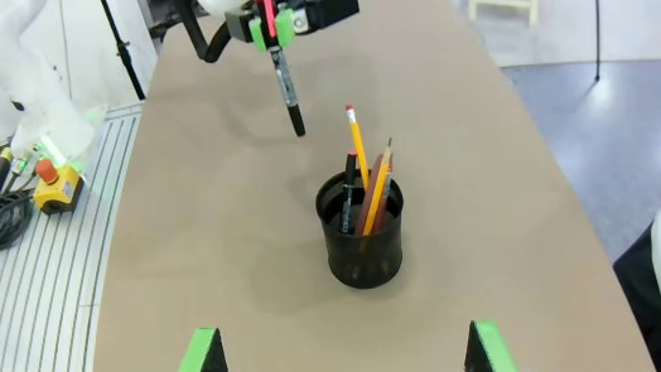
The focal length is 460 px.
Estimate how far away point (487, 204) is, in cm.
53.2
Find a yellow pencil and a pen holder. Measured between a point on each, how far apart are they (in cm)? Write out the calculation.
Yellow pencil: at (358, 144), depth ~ 43.4 cm
Pen holder: at (365, 262), depth ~ 44.4 cm
Offset in the image plane ~ 11.4 cm
Depth offset = 44.4 - 43.4 = 1.0 cm
Straight-line distance = sqrt(offset in the image plane**2 + depth offset**2) = sqrt(11.4**2 + 1.0**2) = 11.4 cm
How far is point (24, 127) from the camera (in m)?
0.792
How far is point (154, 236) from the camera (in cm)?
55.4
